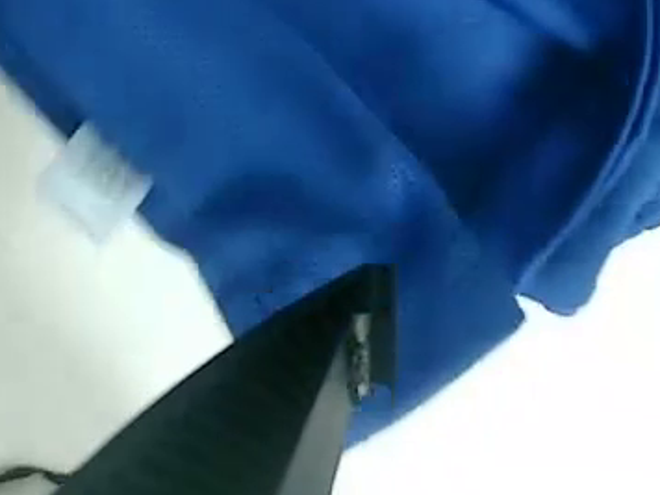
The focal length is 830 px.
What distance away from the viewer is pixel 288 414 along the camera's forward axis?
0.10 m

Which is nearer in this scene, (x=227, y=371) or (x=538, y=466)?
(x=227, y=371)

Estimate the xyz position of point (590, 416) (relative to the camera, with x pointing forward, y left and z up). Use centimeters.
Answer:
(20.5, -6.4, -4.2)

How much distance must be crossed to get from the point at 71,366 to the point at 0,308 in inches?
0.88

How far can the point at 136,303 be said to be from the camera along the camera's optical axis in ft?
0.69

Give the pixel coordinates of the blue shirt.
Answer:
(440,28)

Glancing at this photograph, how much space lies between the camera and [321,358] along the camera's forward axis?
11.1cm

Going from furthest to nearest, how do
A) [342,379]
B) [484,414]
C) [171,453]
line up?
[484,414], [342,379], [171,453]

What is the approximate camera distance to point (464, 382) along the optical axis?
207mm

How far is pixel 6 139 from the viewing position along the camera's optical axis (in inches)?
7.52

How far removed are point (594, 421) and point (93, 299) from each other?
12.6 centimetres

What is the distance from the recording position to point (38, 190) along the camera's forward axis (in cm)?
19.7

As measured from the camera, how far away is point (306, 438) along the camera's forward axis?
0.10m

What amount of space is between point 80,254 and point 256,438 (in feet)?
0.40

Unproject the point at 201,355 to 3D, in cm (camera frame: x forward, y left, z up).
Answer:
(21.6, 3.1, -2.6)

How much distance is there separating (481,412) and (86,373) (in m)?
0.10

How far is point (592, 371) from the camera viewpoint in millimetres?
197
